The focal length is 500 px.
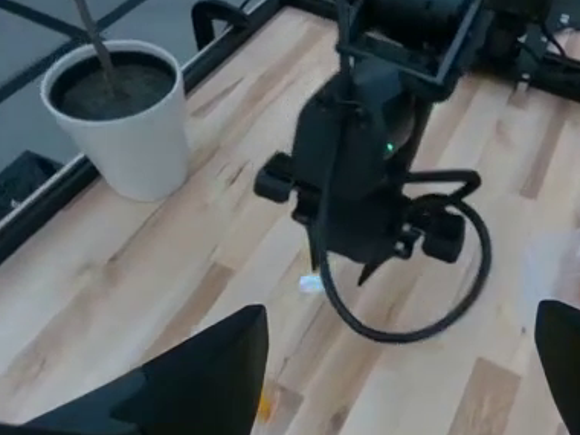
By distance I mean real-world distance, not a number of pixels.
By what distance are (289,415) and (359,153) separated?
27.5 cm

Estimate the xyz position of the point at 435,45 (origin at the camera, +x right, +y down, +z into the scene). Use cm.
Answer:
(9.5, -11.2, 31.5)

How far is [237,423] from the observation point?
0.288 feet

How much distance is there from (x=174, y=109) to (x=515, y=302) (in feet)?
1.353

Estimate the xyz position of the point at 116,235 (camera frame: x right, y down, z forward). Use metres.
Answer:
(-0.193, 0.022, 0.586)

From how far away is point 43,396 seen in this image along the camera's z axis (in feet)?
1.574

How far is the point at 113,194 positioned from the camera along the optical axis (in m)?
0.623

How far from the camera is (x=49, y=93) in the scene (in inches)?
20.82

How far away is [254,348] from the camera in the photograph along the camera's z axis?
0.315ft

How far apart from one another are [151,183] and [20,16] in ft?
7.556

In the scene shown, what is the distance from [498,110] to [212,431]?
708mm

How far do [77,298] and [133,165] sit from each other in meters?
0.150

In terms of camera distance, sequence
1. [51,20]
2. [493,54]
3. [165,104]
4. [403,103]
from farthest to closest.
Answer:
[51,20] > [493,54] > [165,104] > [403,103]

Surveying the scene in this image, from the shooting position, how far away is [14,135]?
1952mm

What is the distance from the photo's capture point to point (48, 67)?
218.0 cm

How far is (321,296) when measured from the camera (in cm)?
52.4

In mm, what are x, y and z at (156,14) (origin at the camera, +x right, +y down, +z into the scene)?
(-611, -943, 2435)

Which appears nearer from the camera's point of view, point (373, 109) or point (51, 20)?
point (373, 109)

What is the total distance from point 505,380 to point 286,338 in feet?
0.726

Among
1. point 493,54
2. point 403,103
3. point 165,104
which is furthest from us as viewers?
point 493,54

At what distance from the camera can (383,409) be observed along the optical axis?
44.7cm

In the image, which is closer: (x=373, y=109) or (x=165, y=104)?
(x=373, y=109)

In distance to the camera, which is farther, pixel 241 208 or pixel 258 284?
pixel 241 208
